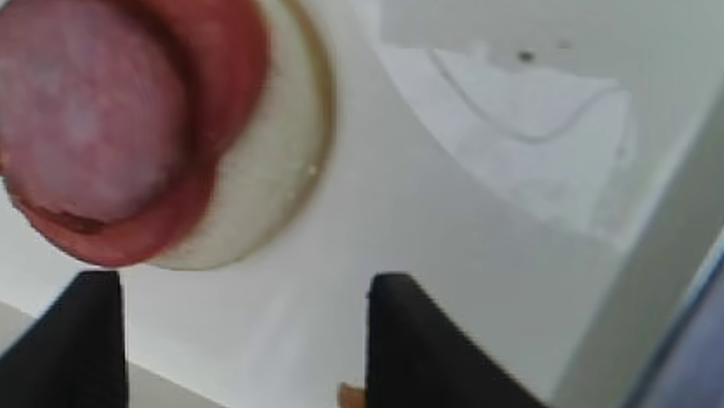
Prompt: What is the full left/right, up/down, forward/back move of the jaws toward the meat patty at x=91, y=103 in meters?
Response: Left by 0.034 m, then up by 0.006 m, then forward by 0.077 m.

